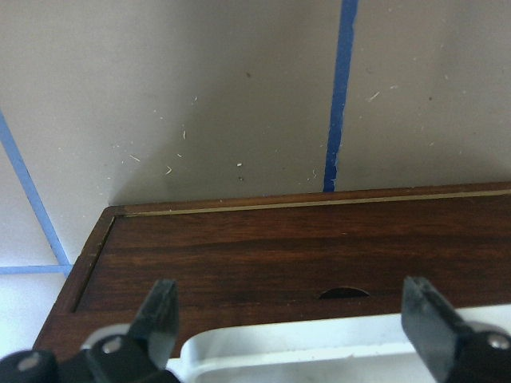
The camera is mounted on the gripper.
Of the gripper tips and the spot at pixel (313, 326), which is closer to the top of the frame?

the gripper tips

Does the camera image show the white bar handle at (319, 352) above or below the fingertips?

below

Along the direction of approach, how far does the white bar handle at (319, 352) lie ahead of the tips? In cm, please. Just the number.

3.5

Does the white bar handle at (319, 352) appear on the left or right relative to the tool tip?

right

